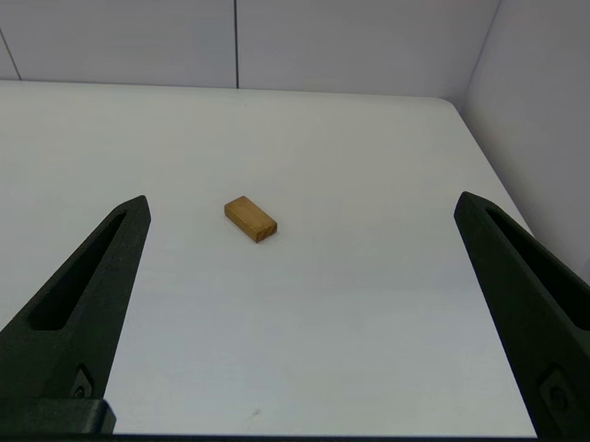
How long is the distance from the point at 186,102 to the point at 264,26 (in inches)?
7.08

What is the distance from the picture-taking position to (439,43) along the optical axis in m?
0.668

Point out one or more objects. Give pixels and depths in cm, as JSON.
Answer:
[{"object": "rectangular block", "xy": [250, 219], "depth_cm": 42.2}]

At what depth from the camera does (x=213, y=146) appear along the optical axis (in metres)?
0.568

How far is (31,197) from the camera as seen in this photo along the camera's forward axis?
0.457 meters

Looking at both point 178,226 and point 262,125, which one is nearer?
point 178,226

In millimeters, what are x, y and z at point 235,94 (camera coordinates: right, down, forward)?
(-108, -227, 705)

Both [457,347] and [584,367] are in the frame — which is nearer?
[584,367]

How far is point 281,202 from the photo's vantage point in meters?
0.478

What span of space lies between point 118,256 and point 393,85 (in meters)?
0.708

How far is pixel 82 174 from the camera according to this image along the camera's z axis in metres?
0.498

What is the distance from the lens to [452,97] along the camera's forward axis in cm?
73.8

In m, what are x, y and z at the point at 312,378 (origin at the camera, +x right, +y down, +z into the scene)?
(0.013, 0.124, 0.311)

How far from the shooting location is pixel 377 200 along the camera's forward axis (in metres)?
0.494

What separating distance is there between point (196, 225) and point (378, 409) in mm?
261

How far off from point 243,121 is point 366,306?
0.384 meters

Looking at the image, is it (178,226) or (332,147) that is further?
(332,147)

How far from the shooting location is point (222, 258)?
1.317ft
